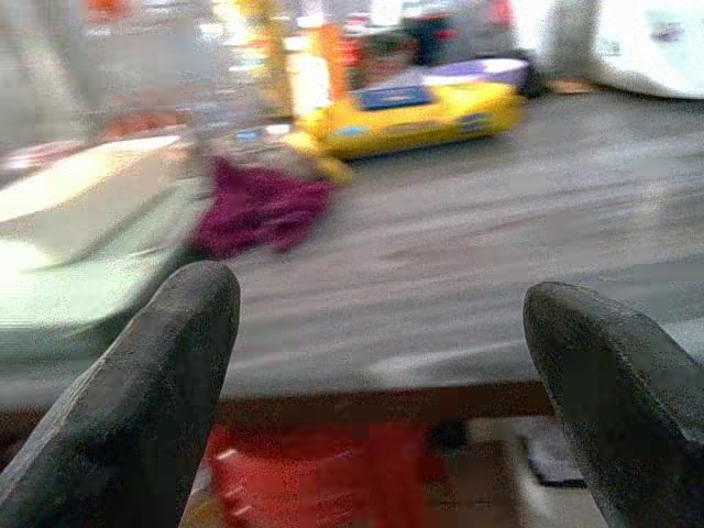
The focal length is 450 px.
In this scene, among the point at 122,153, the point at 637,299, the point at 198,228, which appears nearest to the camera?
the point at 637,299

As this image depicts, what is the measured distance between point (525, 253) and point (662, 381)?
26.1cm

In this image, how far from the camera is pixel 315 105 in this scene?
657 millimetres

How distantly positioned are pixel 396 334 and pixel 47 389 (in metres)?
0.218

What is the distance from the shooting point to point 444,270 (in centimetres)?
30.9

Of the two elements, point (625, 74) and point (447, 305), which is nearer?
point (447, 305)

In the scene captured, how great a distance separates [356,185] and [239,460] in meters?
0.342

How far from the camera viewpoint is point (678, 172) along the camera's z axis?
38.2 cm

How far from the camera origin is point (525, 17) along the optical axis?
68.9 cm

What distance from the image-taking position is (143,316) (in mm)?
73

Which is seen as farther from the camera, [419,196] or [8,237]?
[419,196]

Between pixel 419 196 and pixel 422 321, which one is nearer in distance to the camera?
pixel 422 321

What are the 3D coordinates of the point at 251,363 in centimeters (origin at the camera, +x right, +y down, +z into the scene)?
(-6.1, 5.9, 26.0)

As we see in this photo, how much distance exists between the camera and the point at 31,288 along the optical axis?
1.080 feet

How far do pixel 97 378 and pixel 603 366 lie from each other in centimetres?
7.6

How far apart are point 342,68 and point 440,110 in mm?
206

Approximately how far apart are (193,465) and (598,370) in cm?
7.0

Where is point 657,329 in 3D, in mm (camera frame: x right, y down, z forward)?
(49, 11, 71)

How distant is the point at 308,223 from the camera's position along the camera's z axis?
39.0 centimetres

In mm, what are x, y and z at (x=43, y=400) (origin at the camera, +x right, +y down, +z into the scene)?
(-193, 85, 275)

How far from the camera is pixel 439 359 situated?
0.792ft

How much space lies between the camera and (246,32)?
697 mm

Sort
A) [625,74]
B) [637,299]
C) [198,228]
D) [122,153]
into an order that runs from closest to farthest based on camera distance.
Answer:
1. [637,299]
2. [198,228]
3. [122,153]
4. [625,74]
